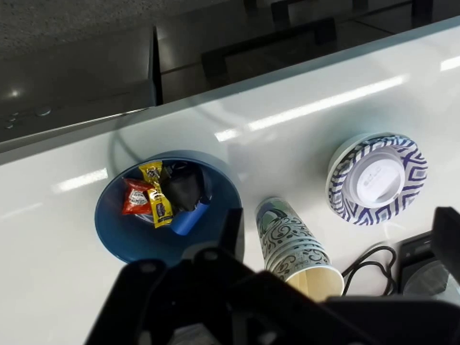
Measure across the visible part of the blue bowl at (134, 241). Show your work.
True span ≈ 17.0 cm
Edges: (100, 239), (230, 180)
Span in the image = √((230 − 100)² + (239 − 180)²) = 143 px
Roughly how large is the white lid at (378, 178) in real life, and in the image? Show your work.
True span ≈ 9.0 cm
Edges: (349, 198), (401, 163)
Span in the image = √((401 − 349)² + (198 − 163)²) = 63 px
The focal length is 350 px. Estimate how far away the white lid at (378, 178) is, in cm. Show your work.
Depth = focal length × true span / span in the image = 350 × 9.0 / 63 = 50.0 cm
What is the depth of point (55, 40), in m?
1.108
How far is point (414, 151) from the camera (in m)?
0.498
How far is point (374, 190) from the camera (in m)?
0.512
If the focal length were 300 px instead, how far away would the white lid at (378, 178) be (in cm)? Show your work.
Depth = focal length × true span / span in the image = 300 × 9.0 / 63 = 42.9 cm
